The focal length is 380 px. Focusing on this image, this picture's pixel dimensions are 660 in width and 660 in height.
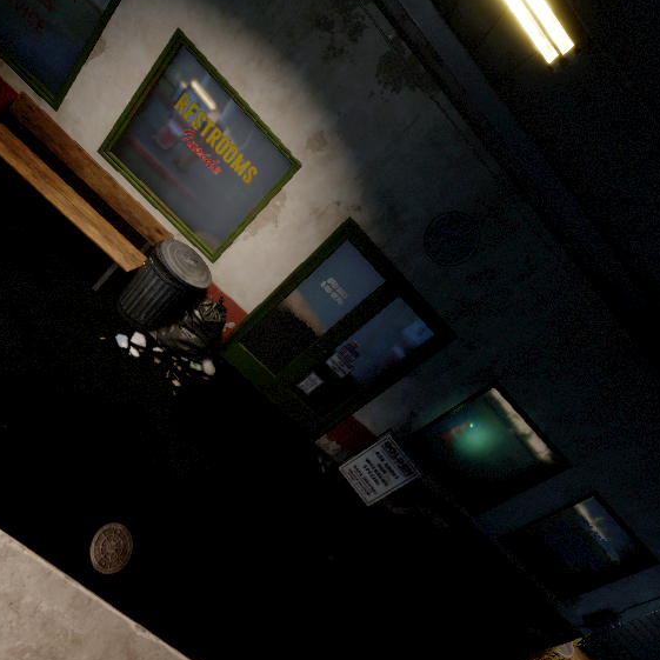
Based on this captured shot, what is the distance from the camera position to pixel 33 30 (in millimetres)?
3900

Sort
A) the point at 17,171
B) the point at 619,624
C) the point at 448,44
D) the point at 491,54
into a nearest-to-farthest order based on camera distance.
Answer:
the point at 491,54 → the point at 448,44 → the point at 17,171 → the point at 619,624

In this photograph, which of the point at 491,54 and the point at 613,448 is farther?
the point at 613,448

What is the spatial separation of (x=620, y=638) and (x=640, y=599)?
10.3 feet

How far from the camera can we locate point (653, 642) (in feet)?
25.7

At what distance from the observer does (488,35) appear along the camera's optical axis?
2857 mm

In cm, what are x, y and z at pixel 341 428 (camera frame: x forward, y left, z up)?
(533, -16, -140)

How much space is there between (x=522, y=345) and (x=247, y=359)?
3520 millimetres

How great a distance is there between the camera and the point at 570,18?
5.98 feet

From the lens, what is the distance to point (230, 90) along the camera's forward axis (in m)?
3.84

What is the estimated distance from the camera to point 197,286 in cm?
410

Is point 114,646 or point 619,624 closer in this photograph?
point 114,646

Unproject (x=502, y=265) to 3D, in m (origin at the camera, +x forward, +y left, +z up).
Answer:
(4.23, -1.94, 0.72)

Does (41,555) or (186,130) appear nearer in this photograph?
(41,555)

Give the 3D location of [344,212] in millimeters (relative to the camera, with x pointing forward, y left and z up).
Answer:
(4203, -154, 1312)

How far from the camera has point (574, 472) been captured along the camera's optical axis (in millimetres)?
5179

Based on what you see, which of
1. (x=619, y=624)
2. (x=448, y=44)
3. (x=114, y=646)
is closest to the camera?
(x=114, y=646)

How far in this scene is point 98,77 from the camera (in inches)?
156

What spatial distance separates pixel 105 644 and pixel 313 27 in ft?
16.7

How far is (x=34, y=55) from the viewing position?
3.99 metres

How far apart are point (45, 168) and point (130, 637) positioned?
178 inches

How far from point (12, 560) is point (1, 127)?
4.32 m

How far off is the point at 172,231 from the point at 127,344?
4.72ft
